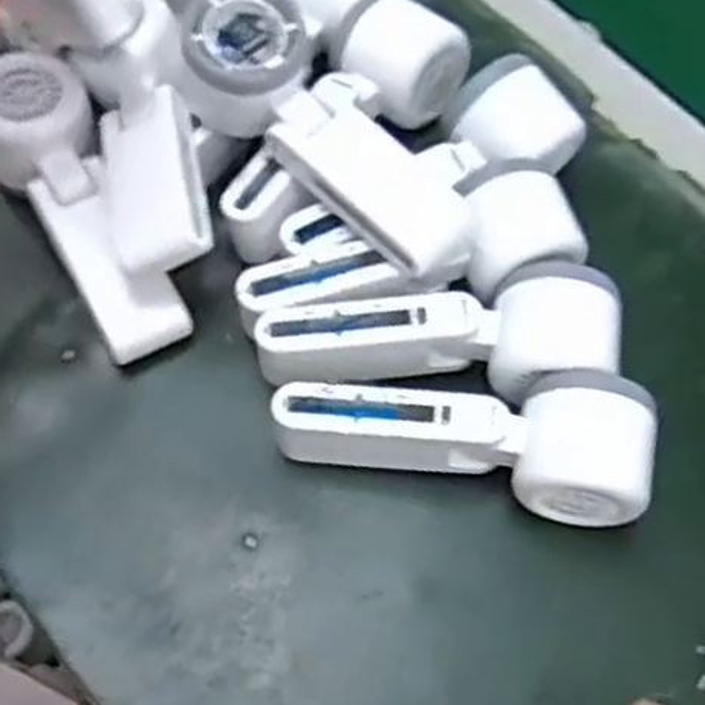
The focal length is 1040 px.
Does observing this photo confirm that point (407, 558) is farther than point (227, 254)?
No

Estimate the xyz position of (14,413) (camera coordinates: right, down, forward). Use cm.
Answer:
(-15.9, 2.9, 48.8)

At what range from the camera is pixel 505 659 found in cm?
44.5

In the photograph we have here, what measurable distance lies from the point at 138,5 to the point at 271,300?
172mm

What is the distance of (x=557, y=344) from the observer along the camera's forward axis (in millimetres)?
476

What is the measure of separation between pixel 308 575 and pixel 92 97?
0.263m

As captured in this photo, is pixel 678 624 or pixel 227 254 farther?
pixel 227 254

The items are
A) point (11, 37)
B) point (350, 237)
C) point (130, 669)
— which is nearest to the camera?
point (130, 669)

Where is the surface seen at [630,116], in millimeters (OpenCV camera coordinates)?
(160, -135, 601)

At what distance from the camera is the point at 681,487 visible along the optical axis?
483 millimetres

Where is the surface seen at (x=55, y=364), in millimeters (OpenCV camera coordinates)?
(-144, 6, 505)

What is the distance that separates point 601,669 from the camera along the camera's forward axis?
44.5 centimetres

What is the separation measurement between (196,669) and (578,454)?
19.0cm

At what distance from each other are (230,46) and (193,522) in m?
0.222

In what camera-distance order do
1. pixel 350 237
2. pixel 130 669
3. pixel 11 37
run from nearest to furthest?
pixel 130 669
pixel 350 237
pixel 11 37

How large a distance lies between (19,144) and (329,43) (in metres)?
0.171

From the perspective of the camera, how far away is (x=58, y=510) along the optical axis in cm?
47.1

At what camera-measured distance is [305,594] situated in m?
0.460

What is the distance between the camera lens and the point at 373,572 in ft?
1.513

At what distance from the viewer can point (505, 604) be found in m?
0.454

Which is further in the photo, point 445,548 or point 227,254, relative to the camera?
point 227,254

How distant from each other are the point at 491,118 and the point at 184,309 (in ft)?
0.598

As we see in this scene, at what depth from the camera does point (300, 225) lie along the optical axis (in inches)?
19.79
